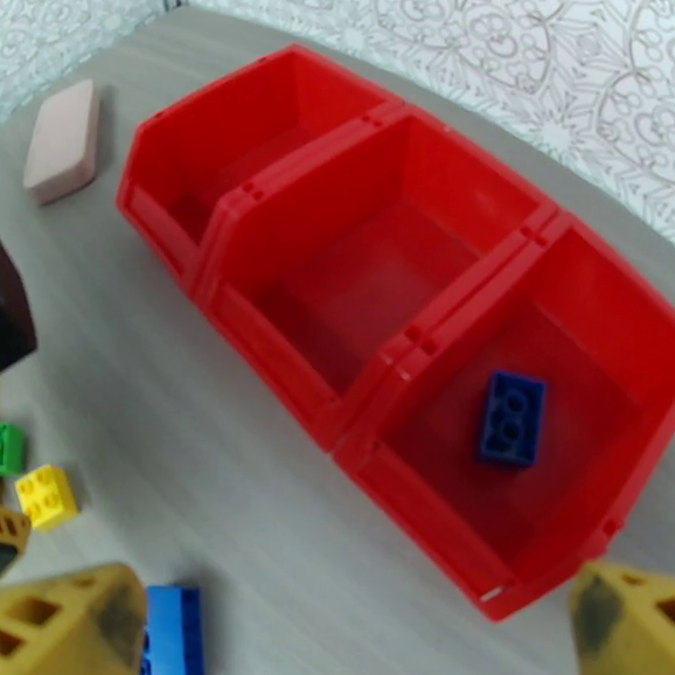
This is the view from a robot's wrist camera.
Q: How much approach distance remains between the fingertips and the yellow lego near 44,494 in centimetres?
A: 11.3 cm.
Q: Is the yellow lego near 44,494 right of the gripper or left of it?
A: Left.
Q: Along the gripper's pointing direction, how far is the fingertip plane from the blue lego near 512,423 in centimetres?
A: 15.1 cm.
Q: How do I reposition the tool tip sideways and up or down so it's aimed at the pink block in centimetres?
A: Left by 27.0 cm / up by 8.9 cm.
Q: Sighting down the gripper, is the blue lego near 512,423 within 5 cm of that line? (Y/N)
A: N.
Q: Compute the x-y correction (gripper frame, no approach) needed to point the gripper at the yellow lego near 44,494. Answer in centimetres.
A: Left by 19.1 cm / down by 9.4 cm.
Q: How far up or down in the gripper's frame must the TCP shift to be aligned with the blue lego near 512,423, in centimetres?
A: Down by 6.2 cm.
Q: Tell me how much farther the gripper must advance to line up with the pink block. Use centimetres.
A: 32.5 cm.
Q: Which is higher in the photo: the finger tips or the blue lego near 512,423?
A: The blue lego near 512,423.
